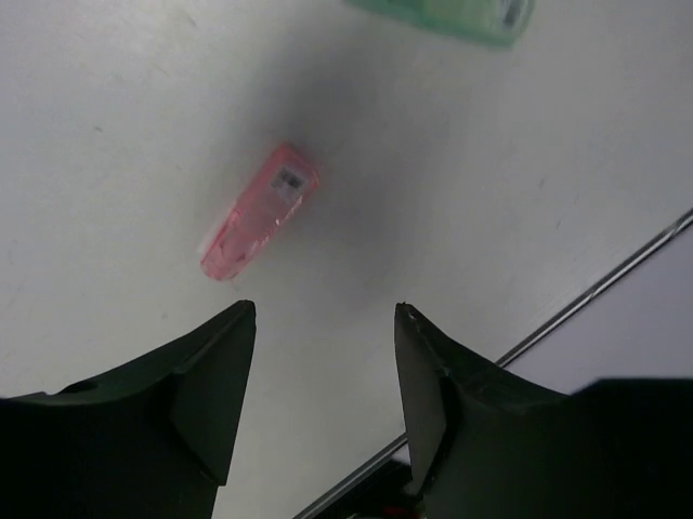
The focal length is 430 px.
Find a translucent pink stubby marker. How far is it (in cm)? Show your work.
Location: (260, 211)
Opposite edges: (237, 199), (275, 232)
Apparent size = √((275 − 237)² + (232 − 199)²) = 50 px
Physical size ≈ 2.5 cm
Distance = focal length × physical size / apparent size = 430 × 2.5 / 50 = 21.5 cm
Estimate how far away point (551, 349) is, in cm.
32.4
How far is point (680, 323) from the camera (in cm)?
32.9
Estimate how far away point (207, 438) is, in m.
0.099
